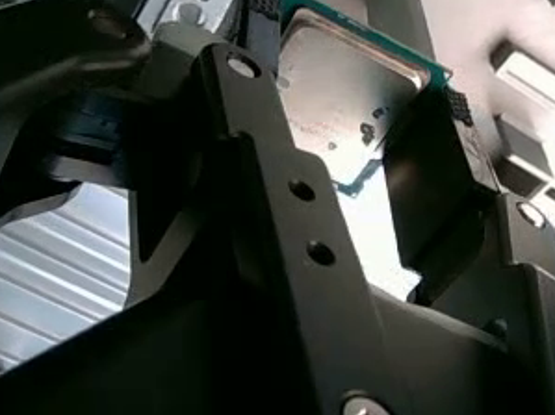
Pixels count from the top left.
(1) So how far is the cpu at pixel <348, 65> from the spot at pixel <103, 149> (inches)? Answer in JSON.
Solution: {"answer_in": 2.1}
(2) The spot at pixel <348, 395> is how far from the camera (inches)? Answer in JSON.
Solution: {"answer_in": 2.7}
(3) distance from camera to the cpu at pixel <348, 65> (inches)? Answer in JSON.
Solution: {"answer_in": 5.6}
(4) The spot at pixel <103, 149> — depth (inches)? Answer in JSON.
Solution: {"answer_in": 4.3}
